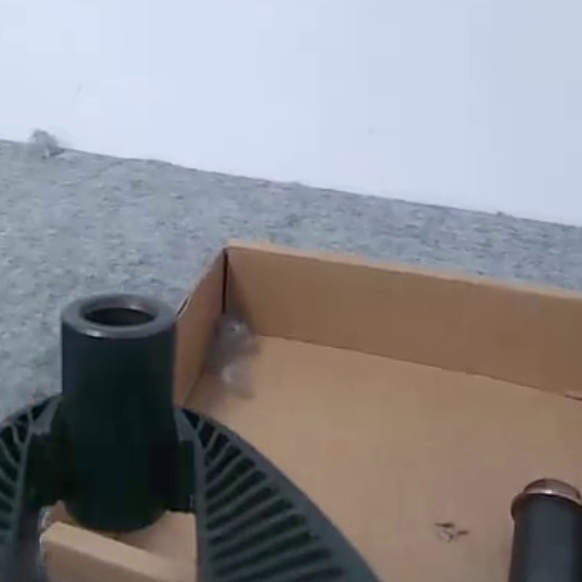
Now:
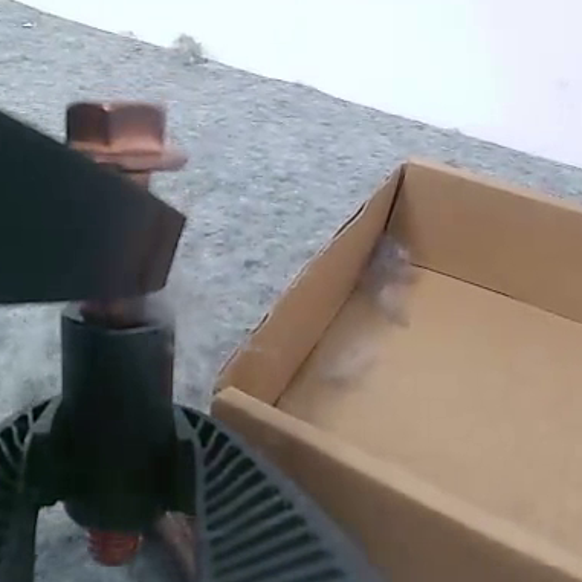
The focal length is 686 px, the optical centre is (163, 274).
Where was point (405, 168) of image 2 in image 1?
[227, 252]
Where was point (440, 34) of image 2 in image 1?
[263, 101]
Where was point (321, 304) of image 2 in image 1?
hidden
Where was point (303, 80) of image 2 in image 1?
[156, 156]
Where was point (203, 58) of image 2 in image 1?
[60, 149]
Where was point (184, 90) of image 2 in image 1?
[42, 186]
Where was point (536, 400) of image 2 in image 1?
[369, 448]
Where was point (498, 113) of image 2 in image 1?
[328, 163]
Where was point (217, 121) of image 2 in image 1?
[75, 213]
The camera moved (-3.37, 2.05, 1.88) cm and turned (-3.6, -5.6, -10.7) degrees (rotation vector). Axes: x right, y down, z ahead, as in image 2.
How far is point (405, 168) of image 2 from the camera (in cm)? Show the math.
In image 1: (227, 252)
Lens distortion: small
Corrected for the turn = (227, 252) rotated by (3.6, 5.6, 10.7) degrees = (303, 227)
Disparity in x = 303 - 405 = -102 px
Pixels from centre = 303 - 163 = 140 px
Depth = (focal length * move right - pixels from centre * move ahead) / disparity = (686 * (-3.37) - 140 * 1.88) / (-102) = (-2311.82 - 263.2) / (-102) = -2575.02 / (-102) = 25.2 cm
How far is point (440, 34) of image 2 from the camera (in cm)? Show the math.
In image 1: (263, 101)
Lens distortion: small
Corrected for the turn = (263, 101) rotated by (3.6, 5.6, 10.7) degrees = (371, 79)
Disparity in x = 371 - 440 = -69 px
Pixels from centre = 371 - 163 = 208 px
Depth = (focal length * move right - pixels from centre * move ahead) / disparity = (686 * (-3.37) - 208 * 1.88) / (-69) = (-2311.82 - 391.04) / (-69) = -2702.86 / (-69) = 39.2 cm
